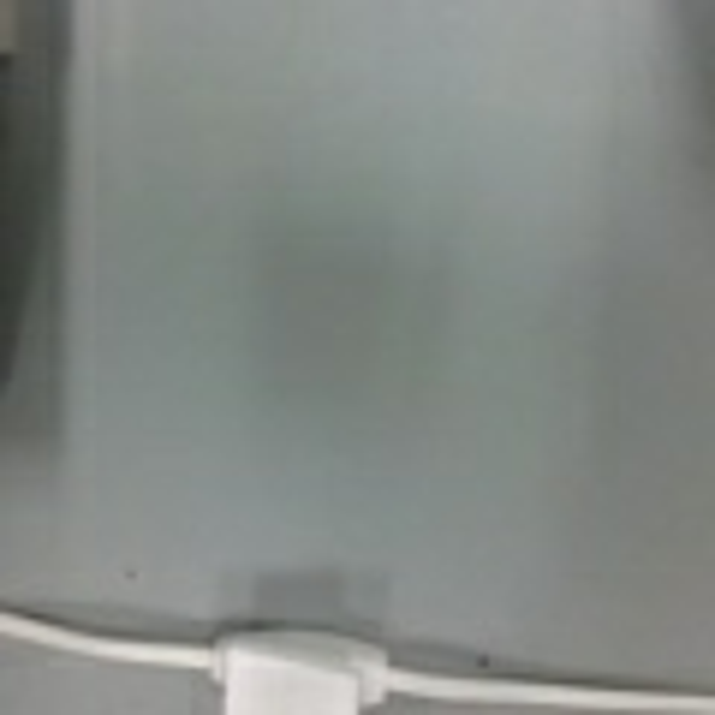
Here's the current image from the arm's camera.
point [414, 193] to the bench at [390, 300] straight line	3.4 centimeters
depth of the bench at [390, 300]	28.7 centimeters
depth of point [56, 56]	27.7 centimeters
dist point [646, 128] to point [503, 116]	4.3 centimeters
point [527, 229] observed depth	28.3 centimeters
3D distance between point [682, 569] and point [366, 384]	12.4 centimeters
